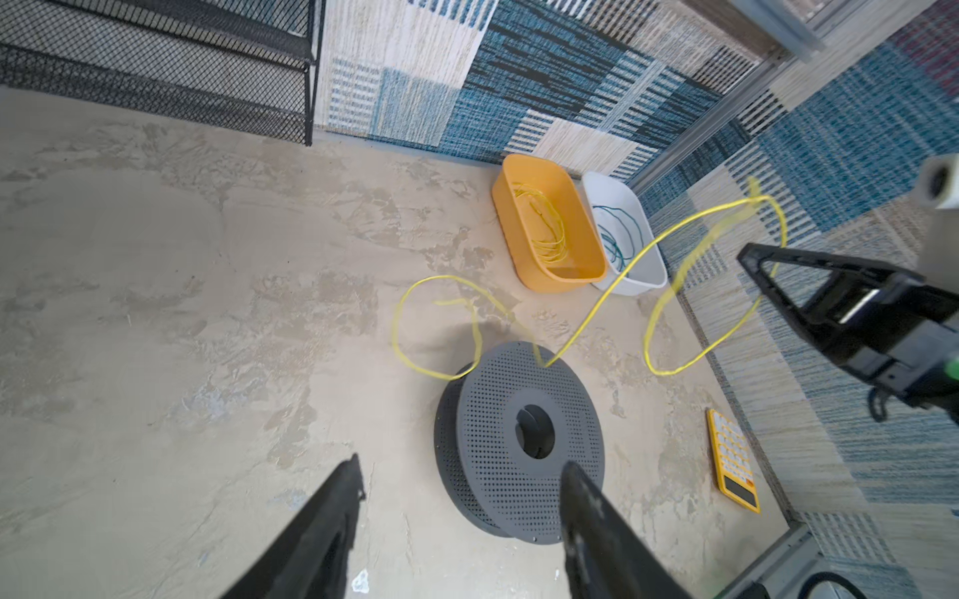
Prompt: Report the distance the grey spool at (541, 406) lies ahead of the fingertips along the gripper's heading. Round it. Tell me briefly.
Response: Around 24cm to go.

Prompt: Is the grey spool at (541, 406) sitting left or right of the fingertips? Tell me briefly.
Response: Right, judging by the image.

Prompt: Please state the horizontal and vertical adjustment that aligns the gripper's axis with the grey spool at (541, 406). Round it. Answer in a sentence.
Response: You'd move 10cm right and 21cm down.

